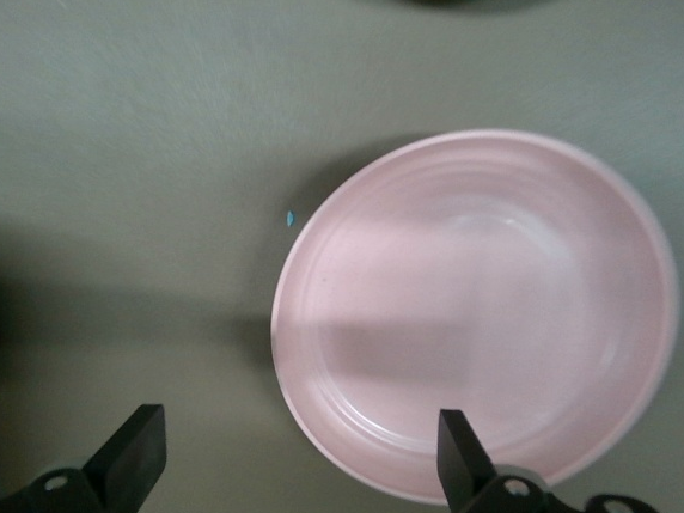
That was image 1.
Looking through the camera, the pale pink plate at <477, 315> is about 26 cm away.
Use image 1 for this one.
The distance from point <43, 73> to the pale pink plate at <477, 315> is 26 cm.
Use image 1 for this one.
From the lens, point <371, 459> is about 27 cm away.
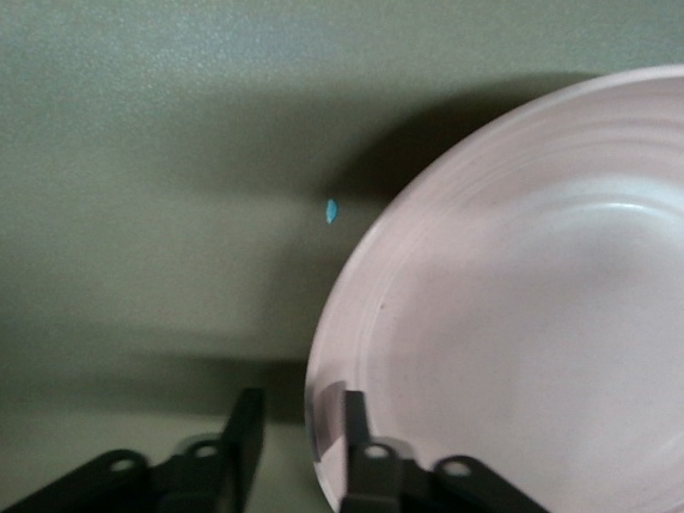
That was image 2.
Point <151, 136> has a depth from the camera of 14 cm.
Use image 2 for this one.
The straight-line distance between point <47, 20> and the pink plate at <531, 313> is 18 cm.
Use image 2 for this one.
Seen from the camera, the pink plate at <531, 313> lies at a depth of 17 cm.
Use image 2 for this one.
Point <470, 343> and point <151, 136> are 13 cm apart.
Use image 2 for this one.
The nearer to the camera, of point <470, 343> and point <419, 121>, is point <419, 121>.
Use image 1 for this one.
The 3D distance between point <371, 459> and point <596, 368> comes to 14 cm.
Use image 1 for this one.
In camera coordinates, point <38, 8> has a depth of 22 cm.
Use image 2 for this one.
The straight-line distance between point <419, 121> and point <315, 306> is 7 cm.
